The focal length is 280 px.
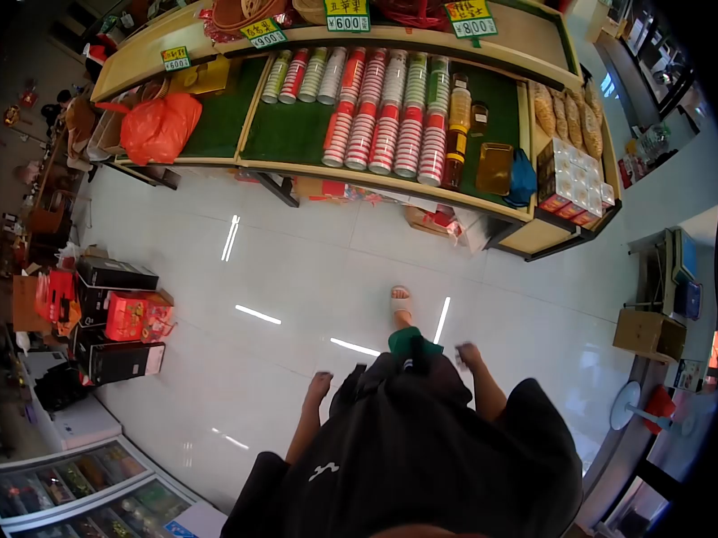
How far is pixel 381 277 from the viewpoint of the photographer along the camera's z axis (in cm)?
180.9

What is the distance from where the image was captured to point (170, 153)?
3.543ft

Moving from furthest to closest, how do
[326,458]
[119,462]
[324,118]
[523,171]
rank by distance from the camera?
[119,462], [324,118], [523,171], [326,458]

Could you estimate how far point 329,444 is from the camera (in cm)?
33.6

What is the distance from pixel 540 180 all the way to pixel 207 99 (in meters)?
1.573

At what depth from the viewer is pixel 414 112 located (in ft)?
2.900

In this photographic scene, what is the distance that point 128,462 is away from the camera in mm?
1301

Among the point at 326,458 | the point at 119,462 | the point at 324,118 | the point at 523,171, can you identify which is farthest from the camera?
the point at 119,462

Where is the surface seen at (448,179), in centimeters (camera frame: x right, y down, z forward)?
(31.6, -30.0, 88.1)

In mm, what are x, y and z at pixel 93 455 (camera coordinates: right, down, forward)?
(-2338, 1795, 1158)

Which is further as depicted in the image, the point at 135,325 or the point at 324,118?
the point at 135,325

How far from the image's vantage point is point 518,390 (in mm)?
364

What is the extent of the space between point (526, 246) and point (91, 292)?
267.3 centimetres

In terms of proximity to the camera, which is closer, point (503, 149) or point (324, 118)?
point (503, 149)

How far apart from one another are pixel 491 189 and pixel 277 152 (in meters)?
0.826

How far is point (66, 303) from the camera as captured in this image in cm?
97.8

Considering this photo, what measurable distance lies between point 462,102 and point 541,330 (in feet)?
4.378

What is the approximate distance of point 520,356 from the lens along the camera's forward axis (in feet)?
4.904

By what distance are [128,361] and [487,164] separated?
7.645 feet

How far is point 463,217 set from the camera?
118.8 cm

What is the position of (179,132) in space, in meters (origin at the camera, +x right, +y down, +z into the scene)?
(-0.862, -0.688, 1.030)

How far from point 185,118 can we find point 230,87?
0.281 metres
